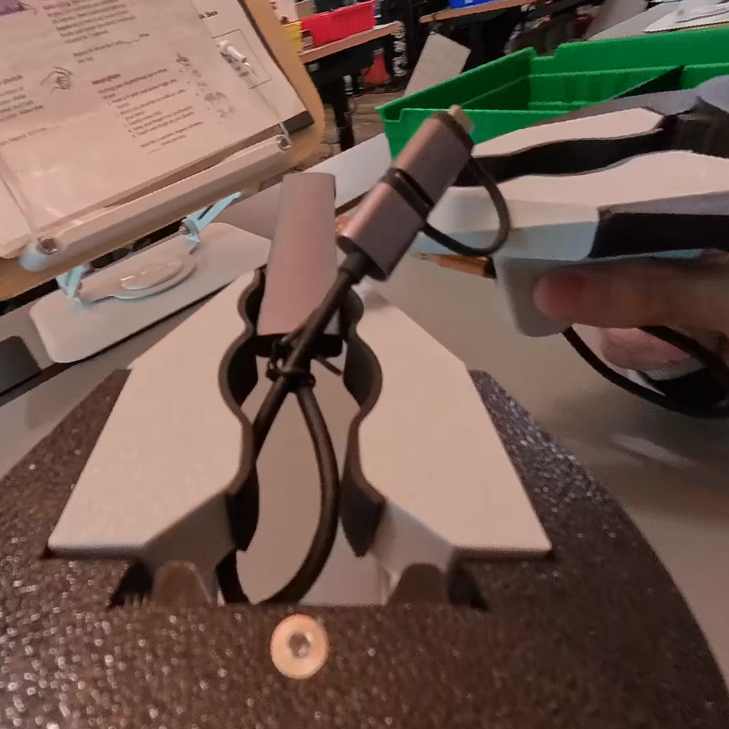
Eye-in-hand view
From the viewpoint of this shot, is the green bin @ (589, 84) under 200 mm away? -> No
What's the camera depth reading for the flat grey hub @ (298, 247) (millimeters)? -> About 138 mm
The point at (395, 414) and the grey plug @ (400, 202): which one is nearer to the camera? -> The point at (395, 414)
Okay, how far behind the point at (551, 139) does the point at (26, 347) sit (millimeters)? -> About 210 mm
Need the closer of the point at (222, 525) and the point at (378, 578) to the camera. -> The point at (222, 525)
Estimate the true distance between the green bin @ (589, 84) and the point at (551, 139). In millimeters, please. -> About 376 mm
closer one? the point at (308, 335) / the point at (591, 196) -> The point at (308, 335)
